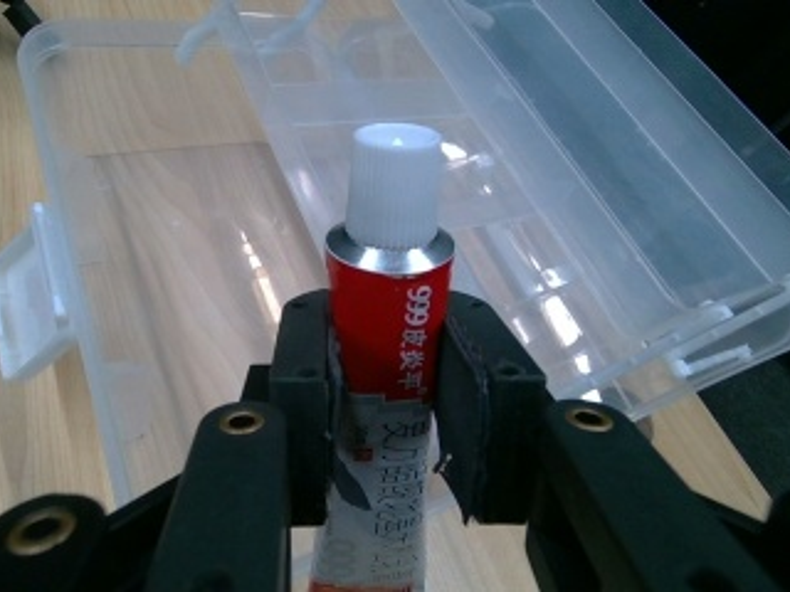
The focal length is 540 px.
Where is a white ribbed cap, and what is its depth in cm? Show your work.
Pixel: (391, 183)
Edge pixels: (389, 248), (400, 123)
Size in pixels = sqrt((400 - 389)^2 + (248 - 123)^2) = 125 px
Physical size: about 2.0 cm
Distance = focal length * physical size / size in pixels = 540 * 2.0 / 125 = 8.6 cm
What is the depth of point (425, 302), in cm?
8.6
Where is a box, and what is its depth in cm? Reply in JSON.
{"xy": [186, 223], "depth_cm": 38.3}
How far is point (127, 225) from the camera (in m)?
0.37
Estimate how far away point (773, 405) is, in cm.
138.7
